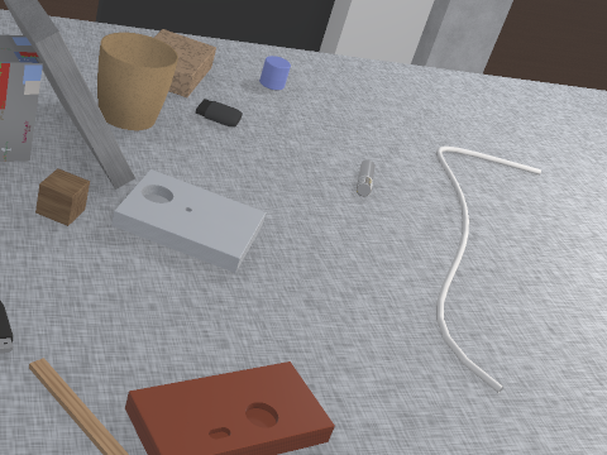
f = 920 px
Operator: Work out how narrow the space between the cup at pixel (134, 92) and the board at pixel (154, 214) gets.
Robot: 3.4 inches.
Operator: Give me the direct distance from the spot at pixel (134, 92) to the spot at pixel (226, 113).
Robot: 4.6 inches.
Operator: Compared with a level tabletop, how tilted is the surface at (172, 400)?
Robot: 0 deg.
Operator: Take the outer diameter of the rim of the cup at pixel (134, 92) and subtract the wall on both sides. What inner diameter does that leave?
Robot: 2.7 inches.
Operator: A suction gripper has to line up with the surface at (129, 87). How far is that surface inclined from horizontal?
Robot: 85 deg.
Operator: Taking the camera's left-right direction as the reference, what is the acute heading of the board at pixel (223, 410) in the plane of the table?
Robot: 30 deg.
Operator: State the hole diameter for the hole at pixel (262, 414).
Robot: 0.9 inches.
